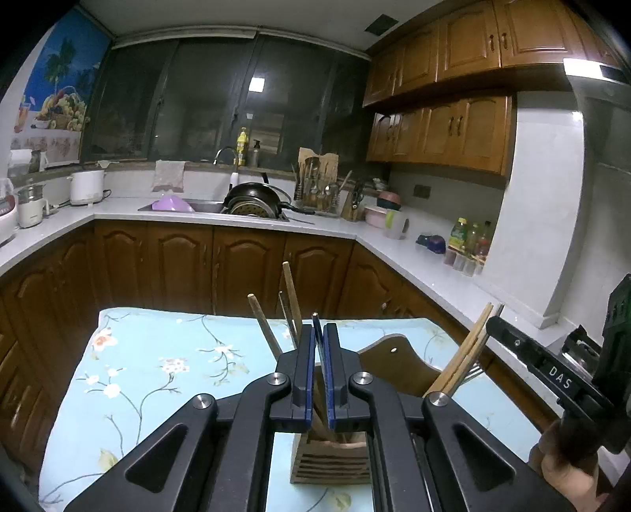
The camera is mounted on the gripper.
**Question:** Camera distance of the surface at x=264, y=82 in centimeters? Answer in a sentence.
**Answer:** The camera sees the surface at x=264, y=82 at a depth of 139 cm.

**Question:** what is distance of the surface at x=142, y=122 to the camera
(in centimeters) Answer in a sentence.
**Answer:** The distance from the camera to the surface at x=142, y=122 comes out to 129 cm.

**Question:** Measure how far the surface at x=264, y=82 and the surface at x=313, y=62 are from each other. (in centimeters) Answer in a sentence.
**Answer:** Taking depth into account, the surface at x=264, y=82 and the surface at x=313, y=62 are 41 cm apart.

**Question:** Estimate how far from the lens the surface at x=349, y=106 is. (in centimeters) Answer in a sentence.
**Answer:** In this image, the depth of the surface at x=349, y=106 is roughly 161 cm.

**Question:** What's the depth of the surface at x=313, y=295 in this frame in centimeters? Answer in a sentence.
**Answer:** From where the picture was taken, the surface at x=313, y=295 is about 130 cm away.

